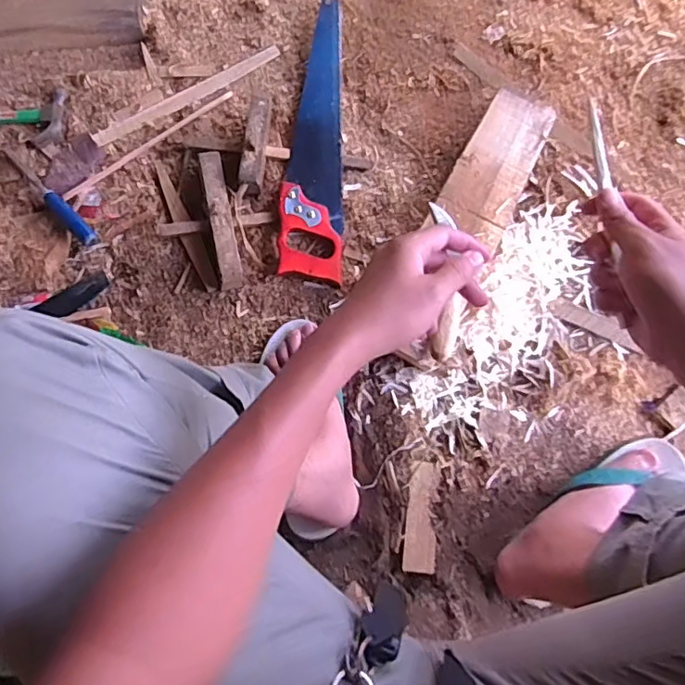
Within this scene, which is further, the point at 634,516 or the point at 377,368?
the point at 377,368

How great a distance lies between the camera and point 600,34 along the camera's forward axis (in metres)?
0.841

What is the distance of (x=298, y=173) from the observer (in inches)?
30.73

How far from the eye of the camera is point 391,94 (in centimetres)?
82.2

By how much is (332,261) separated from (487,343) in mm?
227

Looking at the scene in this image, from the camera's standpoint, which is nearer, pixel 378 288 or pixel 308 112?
pixel 378 288

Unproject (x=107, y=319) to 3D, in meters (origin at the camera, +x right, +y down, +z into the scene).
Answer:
(-0.322, -0.035, 0.760)

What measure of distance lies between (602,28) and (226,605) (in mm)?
927

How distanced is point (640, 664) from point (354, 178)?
604mm

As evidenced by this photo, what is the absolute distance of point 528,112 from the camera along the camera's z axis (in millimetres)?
761

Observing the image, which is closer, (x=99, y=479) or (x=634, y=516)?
(x=99, y=479)

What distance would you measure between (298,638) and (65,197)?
0.643 meters

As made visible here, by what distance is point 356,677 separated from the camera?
0.452m

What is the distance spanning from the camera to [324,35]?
31.96 inches

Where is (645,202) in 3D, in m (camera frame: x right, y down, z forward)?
(0.242, -0.116, 0.464)

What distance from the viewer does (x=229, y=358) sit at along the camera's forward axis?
2.529 ft

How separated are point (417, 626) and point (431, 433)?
21.7 cm

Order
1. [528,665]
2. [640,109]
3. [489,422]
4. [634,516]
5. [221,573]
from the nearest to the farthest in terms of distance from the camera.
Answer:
[221,573] → [528,665] → [634,516] → [489,422] → [640,109]

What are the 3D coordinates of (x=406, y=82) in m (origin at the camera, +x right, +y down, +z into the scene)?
(0.096, -0.398, 0.825)

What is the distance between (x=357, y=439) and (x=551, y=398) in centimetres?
25.5

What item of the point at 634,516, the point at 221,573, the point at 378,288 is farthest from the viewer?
the point at 634,516

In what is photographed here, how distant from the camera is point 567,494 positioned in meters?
0.744

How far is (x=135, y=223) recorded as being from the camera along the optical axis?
77.7 centimetres
